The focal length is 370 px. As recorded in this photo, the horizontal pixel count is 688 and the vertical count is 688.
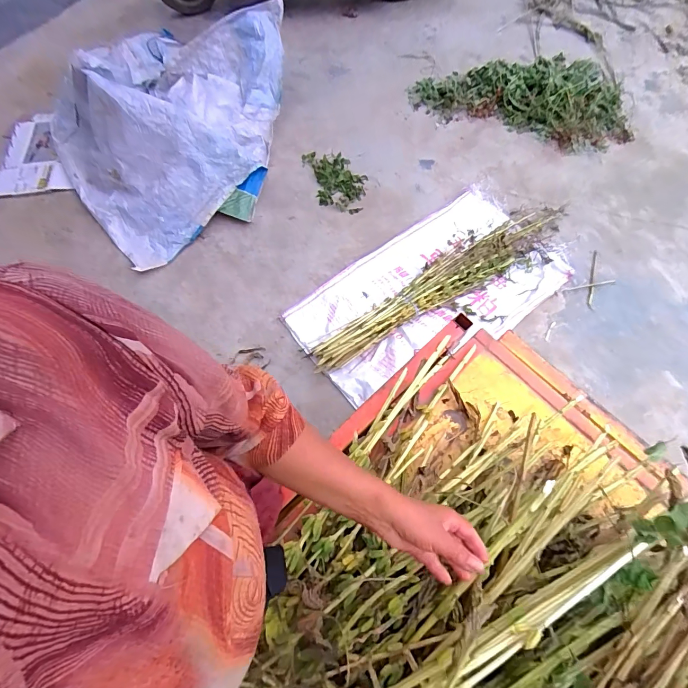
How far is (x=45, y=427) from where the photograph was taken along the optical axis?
180 millimetres

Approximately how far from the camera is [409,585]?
541 millimetres

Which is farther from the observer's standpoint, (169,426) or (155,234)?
(155,234)

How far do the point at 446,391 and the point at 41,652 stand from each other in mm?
695

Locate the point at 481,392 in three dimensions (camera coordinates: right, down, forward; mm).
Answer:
(284, 100, 773)

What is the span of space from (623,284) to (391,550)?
144.8 cm

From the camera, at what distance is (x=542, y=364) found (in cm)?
80.8

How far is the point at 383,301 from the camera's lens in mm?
1428

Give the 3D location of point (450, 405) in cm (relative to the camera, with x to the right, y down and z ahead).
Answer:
(21.9, 12.5, 76.6)

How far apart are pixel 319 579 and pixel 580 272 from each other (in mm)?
1495

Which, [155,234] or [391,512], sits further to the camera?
[155,234]

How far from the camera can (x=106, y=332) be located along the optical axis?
0.213m

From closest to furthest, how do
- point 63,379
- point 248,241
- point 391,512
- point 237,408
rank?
point 63,379
point 237,408
point 391,512
point 248,241

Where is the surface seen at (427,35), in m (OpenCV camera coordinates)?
(0.490, -1.808, 2.195)

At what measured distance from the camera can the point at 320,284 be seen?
60.65 inches

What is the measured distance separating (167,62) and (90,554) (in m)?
2.612

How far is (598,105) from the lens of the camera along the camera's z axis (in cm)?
178.6

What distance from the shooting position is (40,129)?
6.673ft

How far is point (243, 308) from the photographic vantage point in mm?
1544

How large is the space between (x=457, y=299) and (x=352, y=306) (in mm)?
418

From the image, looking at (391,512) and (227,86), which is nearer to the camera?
(391,512)

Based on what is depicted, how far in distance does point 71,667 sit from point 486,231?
66.00 inches

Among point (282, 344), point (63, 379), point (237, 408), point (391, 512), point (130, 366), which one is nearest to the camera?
point (63, 379)
